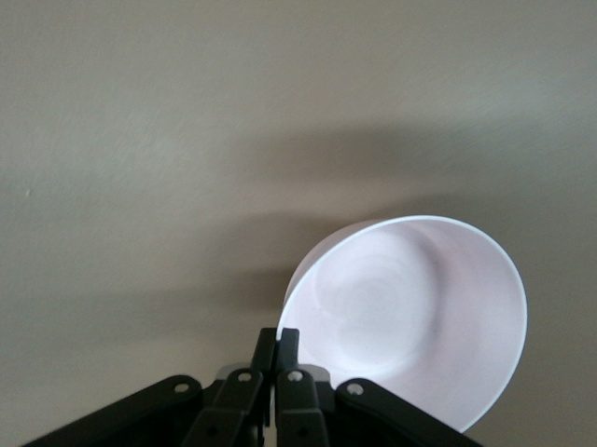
Judging by eye, the point at (233, 361) is 10 inches from the camera.
Between the point at (264, 63) and the point at (460, 248), the one that comes first in depth is the point at (460, 248).
Comparing the point at (379, 414) with the point at (86, 97), the object at greater depth is the point at (86, 97).
The point at (401, 29) sits 8 inches from the camera.
The point at (152, 179) is at a depth of 9 inches.
